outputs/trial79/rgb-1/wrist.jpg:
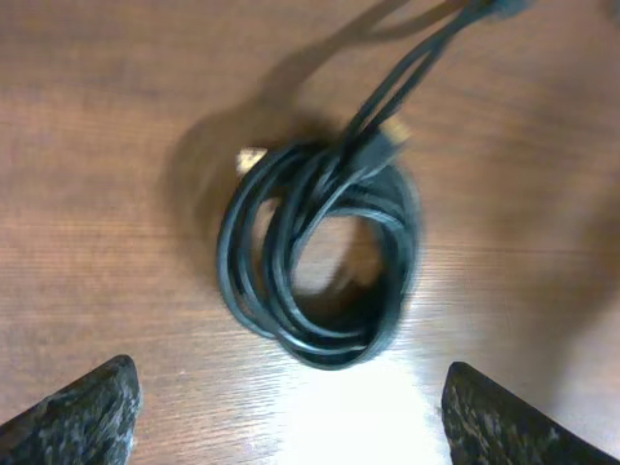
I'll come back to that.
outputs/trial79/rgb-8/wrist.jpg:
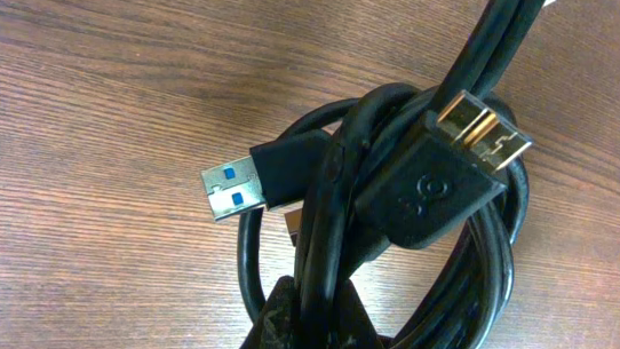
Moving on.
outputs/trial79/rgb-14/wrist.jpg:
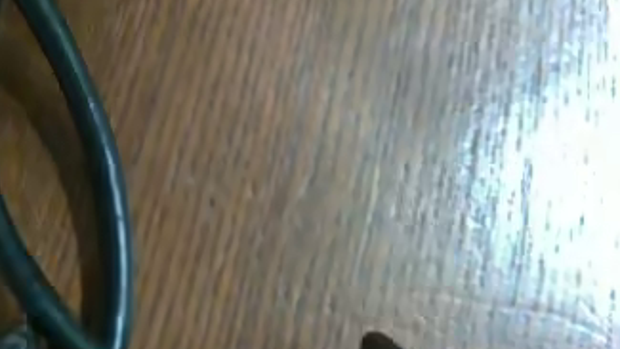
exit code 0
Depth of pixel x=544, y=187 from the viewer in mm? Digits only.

126

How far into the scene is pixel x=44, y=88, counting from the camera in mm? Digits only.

109

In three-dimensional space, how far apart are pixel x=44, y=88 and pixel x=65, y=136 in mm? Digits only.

10

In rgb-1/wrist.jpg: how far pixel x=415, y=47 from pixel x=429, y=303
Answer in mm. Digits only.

149

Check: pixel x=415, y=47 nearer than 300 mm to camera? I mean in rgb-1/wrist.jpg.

yes

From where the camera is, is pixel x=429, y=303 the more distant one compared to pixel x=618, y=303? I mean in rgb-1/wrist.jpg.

no

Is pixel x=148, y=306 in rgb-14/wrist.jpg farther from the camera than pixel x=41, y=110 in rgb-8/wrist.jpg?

no

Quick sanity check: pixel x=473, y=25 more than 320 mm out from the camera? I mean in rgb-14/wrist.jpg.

no

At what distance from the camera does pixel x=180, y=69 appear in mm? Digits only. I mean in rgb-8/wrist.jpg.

180

